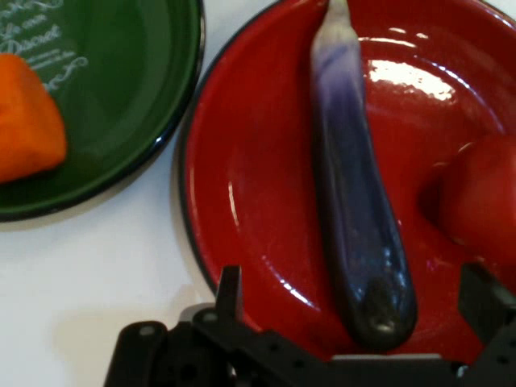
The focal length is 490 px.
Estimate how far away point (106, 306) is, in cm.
28.3
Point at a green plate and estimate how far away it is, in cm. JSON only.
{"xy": [117, 62], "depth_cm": 30.8}
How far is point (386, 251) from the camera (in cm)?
26.9
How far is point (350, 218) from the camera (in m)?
0.27
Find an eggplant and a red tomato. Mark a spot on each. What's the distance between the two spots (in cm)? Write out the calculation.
Eggplant: pixel (364, 251), depth: about 26.8 cm
Red tomato: pixel (477, 207), depth: about 26.0 cm
Offset in the image plane: about 6.3 cm
Depth offset = 26.8 - 26.0 = 0.8 cm
Distance = sqrt(offset in the image plane^2 + depth offset^2) = sqrt(6.3^2 + 0.8^2) = 6.4 cm
